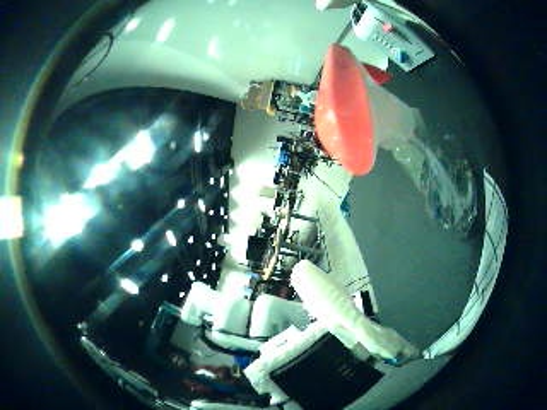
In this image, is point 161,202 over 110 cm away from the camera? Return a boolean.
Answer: True
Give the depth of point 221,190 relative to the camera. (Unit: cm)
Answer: 538.7 cm.
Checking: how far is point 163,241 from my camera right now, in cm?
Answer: 287.9 cm.
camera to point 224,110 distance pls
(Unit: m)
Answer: 4.038 m.
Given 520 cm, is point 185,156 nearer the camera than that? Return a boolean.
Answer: True
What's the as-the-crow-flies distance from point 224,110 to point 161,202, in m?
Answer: 3.845 m.
